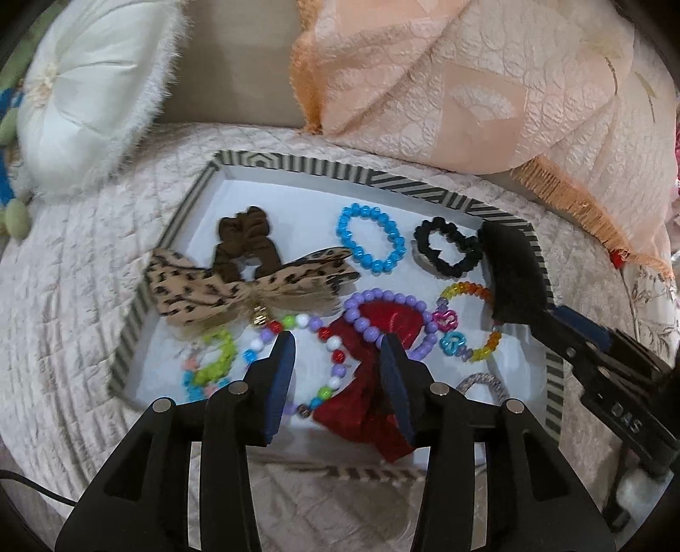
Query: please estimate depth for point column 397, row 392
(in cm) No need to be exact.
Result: About 9 centimetres from the camera.
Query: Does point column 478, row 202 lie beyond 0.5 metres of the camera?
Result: Nope.
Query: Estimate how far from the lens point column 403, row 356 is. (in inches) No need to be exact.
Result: About 4 inches.
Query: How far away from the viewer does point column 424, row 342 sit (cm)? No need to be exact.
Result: I'd say 18 centimetres.
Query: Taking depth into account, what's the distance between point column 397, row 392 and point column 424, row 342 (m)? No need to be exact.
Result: 0.10 metres
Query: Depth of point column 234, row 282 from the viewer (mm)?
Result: I'd say 166 millimetres.
